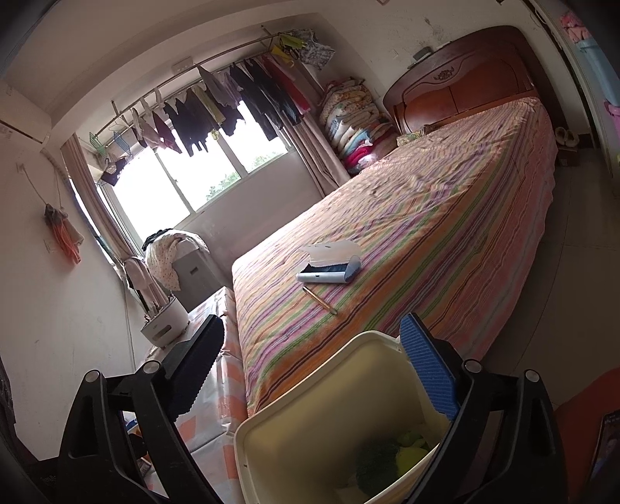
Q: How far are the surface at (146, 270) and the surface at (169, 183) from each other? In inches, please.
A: That's roughly 54.6 inches.
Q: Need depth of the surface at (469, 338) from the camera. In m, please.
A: 0.394 metres or so.
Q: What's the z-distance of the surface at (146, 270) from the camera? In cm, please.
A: Somewhere near 149.5 centimetres.
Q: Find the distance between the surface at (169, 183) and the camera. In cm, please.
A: I'd say 239.1 centimetres.
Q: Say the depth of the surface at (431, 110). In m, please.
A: Its depth is about 1.605 metres.
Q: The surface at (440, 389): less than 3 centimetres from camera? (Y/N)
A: N
